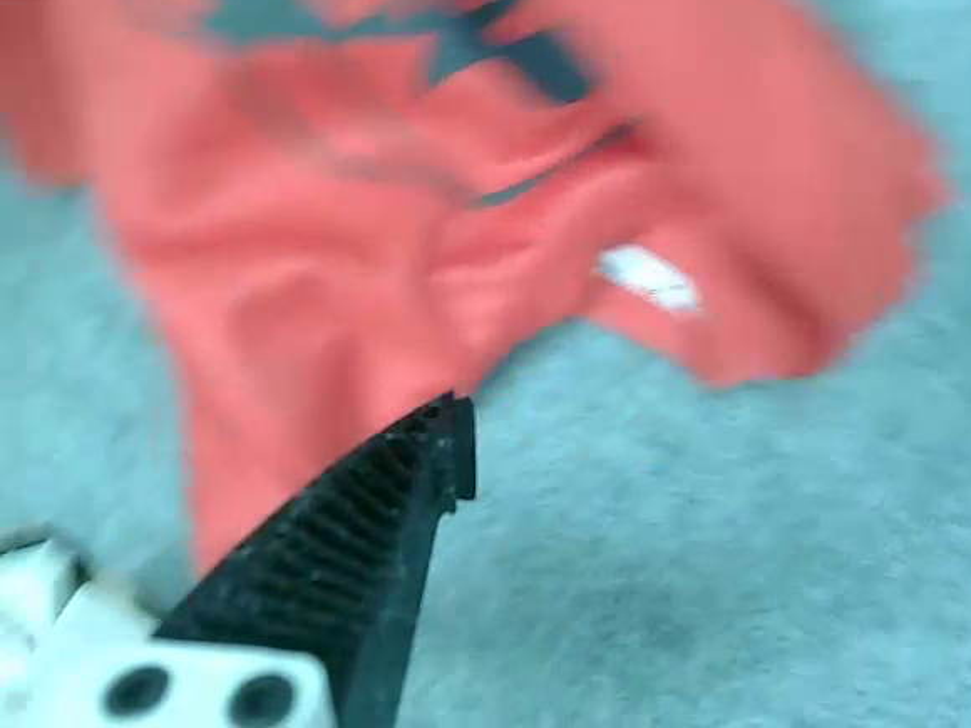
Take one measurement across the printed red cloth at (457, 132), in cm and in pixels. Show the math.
Actual span ≈ 20.9 cm
Endpoints: (113, 243), (814, 17)
Span in the image = √((814 - 113)² + (243 - 17)²) = 737 px
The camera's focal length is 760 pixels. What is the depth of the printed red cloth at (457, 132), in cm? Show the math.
Distance from the camera = focal length · actual span / span in the image = 760 · 20.9 / 737 = 21.6 cm
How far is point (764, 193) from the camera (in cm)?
22.9
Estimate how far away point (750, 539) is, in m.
0.28
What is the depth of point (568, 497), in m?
0.27
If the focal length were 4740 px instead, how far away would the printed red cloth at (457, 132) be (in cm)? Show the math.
Distance from the camera = focal length · actual span / span in the image = 4740 · 20.9 / 737 = 134.4 cm
